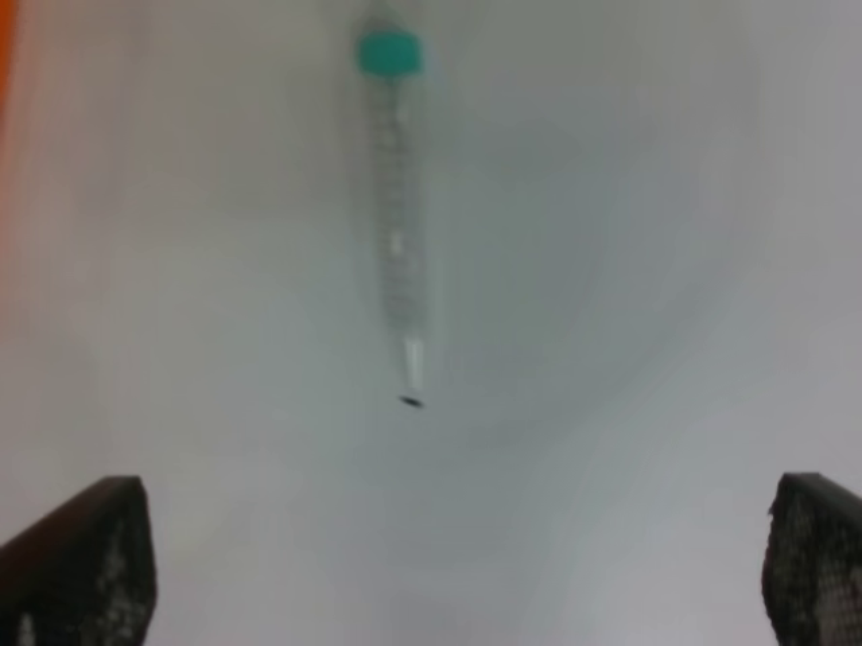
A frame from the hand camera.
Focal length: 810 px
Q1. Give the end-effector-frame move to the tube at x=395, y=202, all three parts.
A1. left: 0.6 in, up: 0.4 in, forward: 6.5 in

